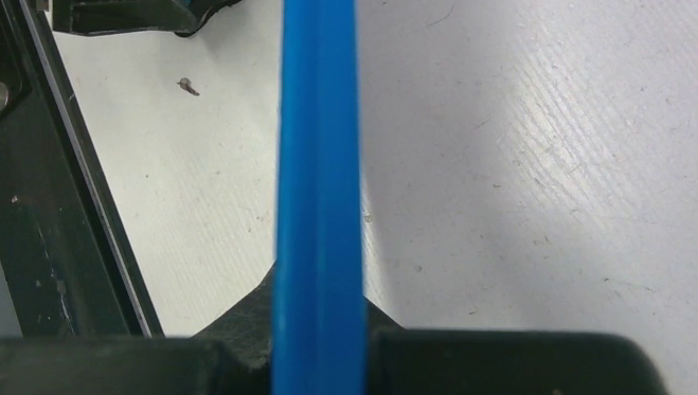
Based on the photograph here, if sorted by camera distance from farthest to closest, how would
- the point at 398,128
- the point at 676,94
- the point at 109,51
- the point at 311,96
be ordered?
the point at 109,51
the point at 398,128
the point at 676,94
the point at 311,96

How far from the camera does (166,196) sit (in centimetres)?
35.6

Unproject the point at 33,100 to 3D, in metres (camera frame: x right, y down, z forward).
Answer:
(-0.307, -0.095, 0.423)

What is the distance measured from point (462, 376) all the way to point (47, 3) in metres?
0.31

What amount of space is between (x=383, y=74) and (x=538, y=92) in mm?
90

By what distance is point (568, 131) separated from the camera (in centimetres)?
25.0

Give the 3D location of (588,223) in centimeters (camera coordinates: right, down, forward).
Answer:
(12.3, 1.4, 24.4)

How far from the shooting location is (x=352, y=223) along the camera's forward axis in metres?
0.06

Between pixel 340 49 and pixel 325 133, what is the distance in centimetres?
1.4

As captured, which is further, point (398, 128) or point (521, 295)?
point (398, 128)

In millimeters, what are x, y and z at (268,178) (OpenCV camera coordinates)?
(-57, -13, 320)

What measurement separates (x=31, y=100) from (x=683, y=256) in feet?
1.72

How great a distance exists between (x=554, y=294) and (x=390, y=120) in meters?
0.14

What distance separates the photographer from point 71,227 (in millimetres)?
398

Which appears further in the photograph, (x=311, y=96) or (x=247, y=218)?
(x=247, y=218)

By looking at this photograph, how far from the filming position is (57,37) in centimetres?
41.9

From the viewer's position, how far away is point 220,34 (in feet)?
1.12

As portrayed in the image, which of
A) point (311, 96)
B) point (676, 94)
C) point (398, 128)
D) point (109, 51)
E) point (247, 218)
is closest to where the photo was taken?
point (311, 96)

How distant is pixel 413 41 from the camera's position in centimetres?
28.4

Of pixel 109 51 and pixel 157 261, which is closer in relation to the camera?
pixel 157 261

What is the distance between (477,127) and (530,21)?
6.3 cm

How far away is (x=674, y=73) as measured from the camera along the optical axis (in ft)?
0.77

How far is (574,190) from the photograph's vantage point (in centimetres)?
24.8
